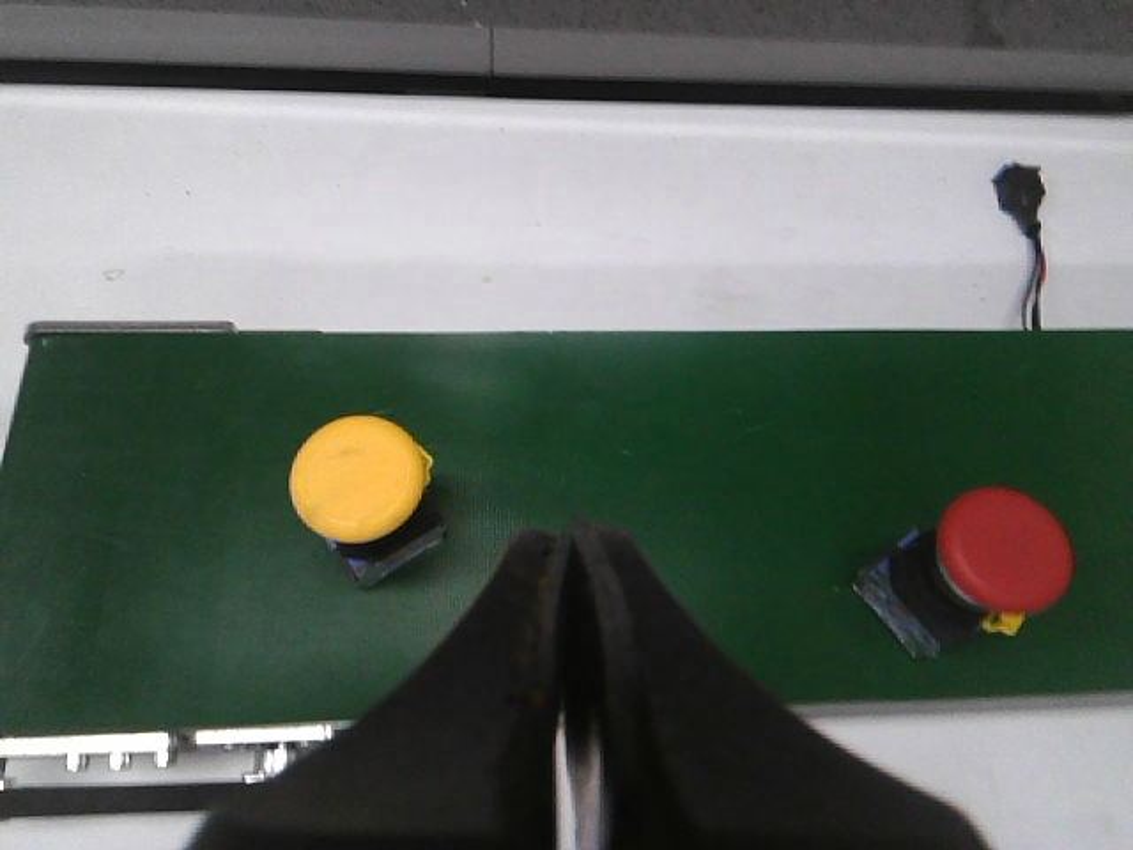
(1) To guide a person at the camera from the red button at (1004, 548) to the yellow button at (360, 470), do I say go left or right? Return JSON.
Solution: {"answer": "left"}
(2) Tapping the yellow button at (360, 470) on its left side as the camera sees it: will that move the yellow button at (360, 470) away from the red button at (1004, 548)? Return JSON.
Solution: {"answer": "no"}
